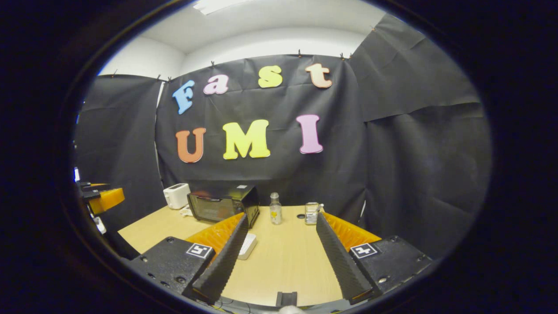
I'd like the distance from the camera to the worktop at (284, 263). I need it in m. Digits only.
=> 0.357
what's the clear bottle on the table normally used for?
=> it's normally used for holding liquids.
depth from camera for the oven at (222, 205)
I need it in m. Digits only.
=> 0.598
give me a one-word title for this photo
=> gripper
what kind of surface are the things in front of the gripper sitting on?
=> they're on a light wood-coloured table.
Depth to the point at (171, 161), please. I need it in m. Digits only.
=> 1.061
